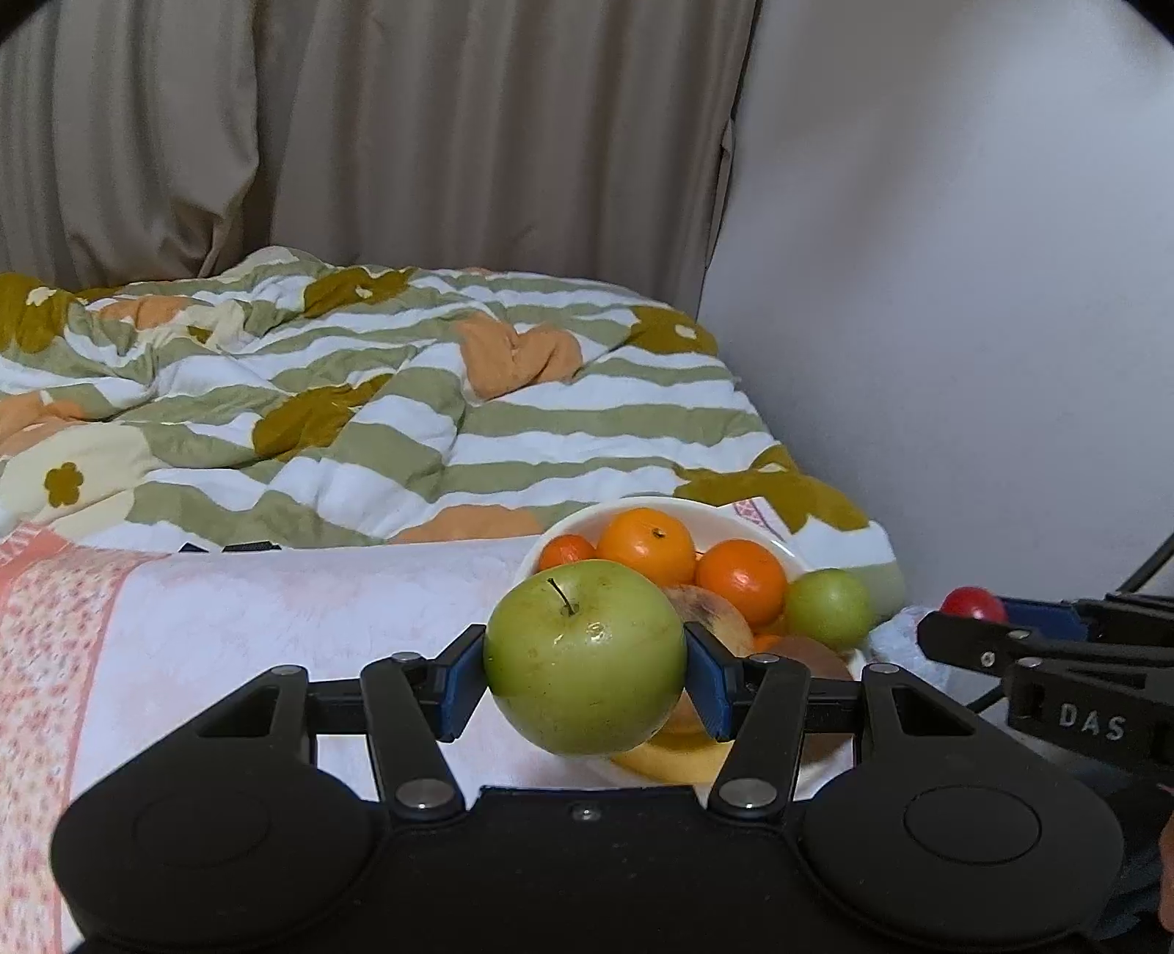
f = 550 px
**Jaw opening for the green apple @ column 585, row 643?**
4.9 centimetres

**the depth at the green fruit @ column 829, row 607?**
26.7 centimetres

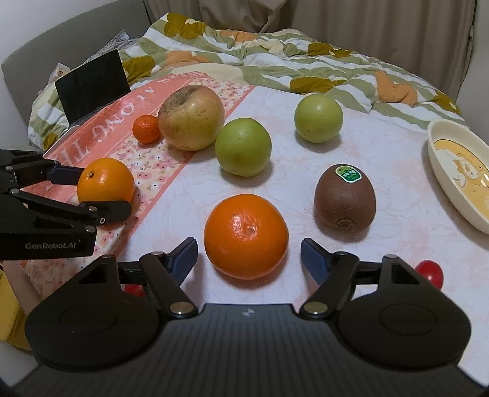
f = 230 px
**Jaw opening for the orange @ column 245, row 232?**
5.6 centimetres

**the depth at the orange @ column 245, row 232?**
13.8 centimetres

